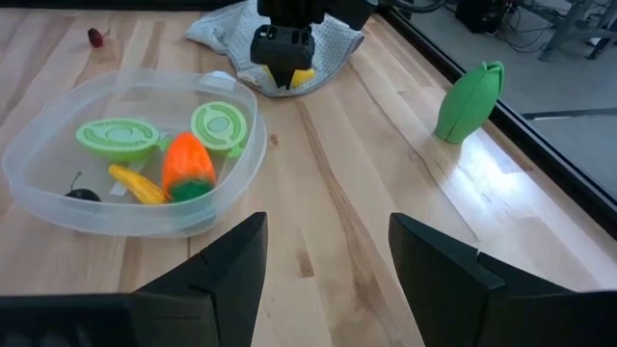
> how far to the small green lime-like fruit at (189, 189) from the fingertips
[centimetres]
14.7
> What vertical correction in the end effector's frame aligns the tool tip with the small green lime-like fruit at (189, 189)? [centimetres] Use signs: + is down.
3.4
